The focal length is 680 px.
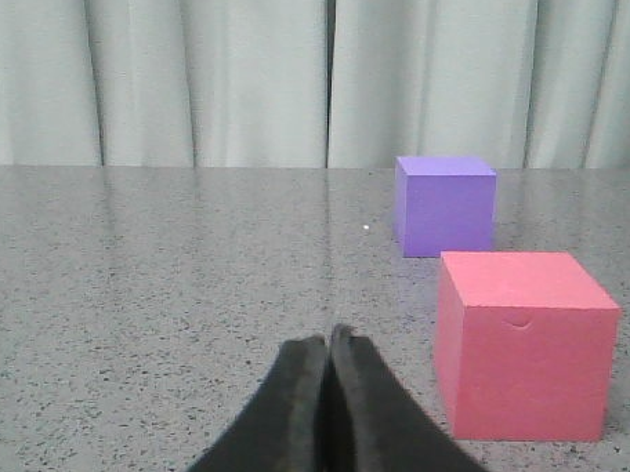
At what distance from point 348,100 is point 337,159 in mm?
64

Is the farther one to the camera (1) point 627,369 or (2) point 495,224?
(2) point 495,224

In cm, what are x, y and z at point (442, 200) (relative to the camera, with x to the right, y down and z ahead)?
(8.6, -2.4, 45.6)

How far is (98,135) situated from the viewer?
723 millimetres

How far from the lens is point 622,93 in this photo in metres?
0.695

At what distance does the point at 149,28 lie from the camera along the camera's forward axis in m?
0.675

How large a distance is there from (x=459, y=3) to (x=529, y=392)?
0.493 m

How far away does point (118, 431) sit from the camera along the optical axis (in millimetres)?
282

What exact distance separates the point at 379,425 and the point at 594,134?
70.2cm

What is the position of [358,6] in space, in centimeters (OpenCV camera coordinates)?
(4.3, -22.5, 66.2)

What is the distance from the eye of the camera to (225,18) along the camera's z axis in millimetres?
680

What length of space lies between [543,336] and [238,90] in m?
0.512

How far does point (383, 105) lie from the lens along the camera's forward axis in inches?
27.91

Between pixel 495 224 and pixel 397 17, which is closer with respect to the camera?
pixel 495 224

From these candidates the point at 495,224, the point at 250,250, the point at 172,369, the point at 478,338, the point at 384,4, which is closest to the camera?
the point at 478,338

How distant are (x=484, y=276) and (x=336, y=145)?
1.466ft

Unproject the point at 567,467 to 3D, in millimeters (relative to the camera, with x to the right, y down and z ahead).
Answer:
(96, 88, 261)

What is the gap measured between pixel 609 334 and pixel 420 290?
165mm

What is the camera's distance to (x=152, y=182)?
2.181 feet

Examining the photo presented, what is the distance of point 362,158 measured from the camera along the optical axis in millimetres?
721

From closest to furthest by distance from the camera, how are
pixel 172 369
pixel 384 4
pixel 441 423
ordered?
pixel 441 423
pixel 172 369
pixel 384 4

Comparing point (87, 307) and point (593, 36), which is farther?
point (593, 36)

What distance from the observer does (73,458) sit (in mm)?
266
